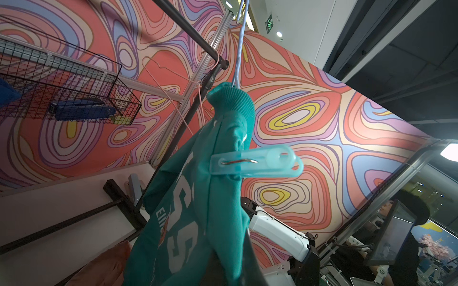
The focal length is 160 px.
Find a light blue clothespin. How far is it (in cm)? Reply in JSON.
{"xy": [255, 163], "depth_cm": 8.1}
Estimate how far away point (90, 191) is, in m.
0.669
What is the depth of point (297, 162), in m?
0.078
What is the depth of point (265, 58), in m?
0.795
